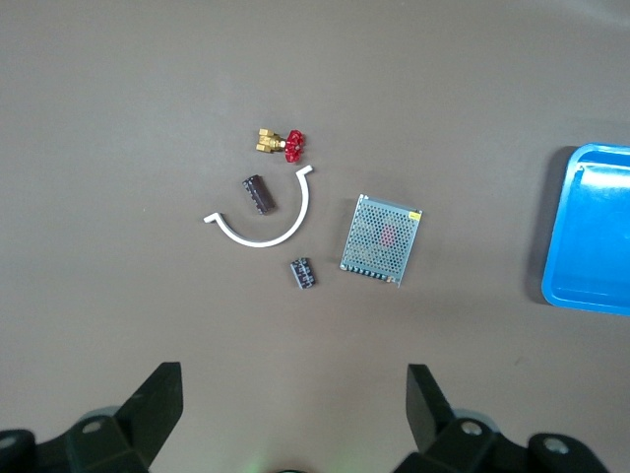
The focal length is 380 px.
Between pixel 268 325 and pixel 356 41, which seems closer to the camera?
pixel 356 41

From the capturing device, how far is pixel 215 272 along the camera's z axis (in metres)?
0.668

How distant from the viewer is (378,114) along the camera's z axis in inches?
24.40

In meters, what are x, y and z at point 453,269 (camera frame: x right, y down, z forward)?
(0.231, 0.049, 0.650)

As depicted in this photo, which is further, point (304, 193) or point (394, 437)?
point (394, 437)

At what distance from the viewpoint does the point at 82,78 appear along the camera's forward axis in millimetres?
631

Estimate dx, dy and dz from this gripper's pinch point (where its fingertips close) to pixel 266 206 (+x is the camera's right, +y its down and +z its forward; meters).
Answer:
(-0.074, -0.118, 0.461)

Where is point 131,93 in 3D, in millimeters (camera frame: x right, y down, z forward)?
(-311, -246, 631)

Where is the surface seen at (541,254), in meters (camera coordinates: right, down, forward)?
(0.378, 0.024, 0.640)

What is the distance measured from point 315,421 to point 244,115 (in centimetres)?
55.5

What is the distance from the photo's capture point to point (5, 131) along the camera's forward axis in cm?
64.8

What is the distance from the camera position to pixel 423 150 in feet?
2.049

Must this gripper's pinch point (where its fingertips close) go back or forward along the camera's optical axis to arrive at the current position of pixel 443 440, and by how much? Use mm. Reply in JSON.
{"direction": "back", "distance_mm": 64}

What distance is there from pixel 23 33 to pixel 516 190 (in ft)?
2.797

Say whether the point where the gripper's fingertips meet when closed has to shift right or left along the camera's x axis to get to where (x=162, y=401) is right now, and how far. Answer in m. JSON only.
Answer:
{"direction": "left", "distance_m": 0.044}

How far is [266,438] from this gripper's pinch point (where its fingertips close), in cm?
62.9

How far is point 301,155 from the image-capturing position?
0.634 meters

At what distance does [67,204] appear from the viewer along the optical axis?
2.172 ft

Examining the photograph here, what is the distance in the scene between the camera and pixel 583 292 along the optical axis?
2.110ft

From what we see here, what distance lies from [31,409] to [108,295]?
28.0 centimetres

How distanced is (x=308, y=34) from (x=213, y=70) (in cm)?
16.5

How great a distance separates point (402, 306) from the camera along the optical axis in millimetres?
662

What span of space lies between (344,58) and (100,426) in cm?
61.9

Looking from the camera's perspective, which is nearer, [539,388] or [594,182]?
[594,182]

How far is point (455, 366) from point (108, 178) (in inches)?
27.07
